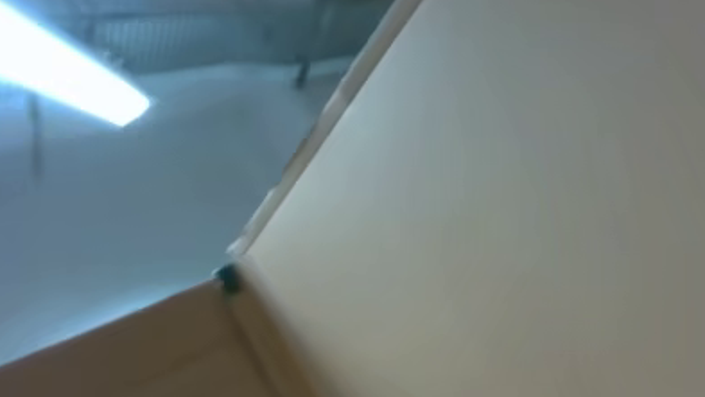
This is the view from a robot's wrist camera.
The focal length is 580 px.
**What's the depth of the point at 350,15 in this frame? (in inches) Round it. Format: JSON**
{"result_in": 151}

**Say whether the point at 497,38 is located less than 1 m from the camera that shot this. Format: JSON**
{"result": true}

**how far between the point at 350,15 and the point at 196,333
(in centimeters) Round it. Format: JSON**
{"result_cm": 294}

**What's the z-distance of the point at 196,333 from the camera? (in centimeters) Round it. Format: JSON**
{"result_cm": 131}

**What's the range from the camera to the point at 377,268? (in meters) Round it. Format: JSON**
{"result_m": 1.00}

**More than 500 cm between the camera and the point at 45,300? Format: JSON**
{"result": false}

